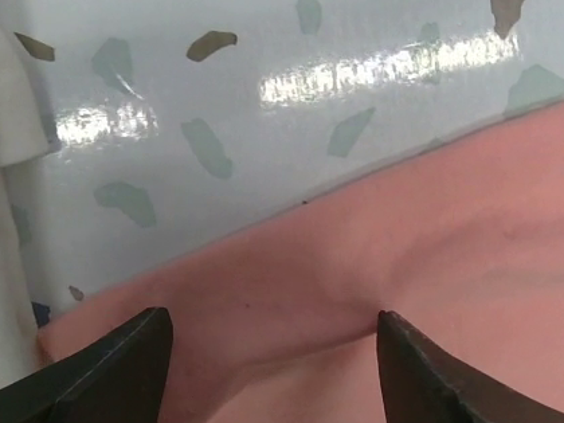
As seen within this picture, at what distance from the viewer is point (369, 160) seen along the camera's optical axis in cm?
15.7

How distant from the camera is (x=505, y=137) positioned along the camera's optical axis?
161mm

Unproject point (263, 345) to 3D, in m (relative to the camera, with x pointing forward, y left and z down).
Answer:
(0.164, 0.006, 0.042)

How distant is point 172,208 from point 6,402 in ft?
0.257

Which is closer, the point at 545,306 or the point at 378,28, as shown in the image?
the point at 378,28

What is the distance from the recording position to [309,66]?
0.490 ft

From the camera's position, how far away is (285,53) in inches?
5.82

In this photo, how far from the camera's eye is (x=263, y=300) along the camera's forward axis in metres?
0.161

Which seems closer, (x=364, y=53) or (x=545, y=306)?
(x=364, y=53)

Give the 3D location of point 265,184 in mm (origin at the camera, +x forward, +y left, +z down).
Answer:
(154, 5, -8)

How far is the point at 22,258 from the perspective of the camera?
0.149 metres

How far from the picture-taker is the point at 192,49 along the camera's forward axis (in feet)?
0.474

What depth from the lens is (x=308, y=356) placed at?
16.7cm

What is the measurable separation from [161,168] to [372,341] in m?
0.086

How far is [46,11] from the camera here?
0.454ft

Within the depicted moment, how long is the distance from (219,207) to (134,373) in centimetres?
5.7

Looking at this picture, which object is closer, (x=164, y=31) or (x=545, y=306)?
(x=164, y=31)

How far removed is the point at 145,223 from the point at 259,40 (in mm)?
61

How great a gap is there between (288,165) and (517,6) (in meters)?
0.083

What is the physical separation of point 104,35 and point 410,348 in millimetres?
110

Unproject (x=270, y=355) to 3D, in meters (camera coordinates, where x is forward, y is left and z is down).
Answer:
(0.165, 0.004, 0.046)
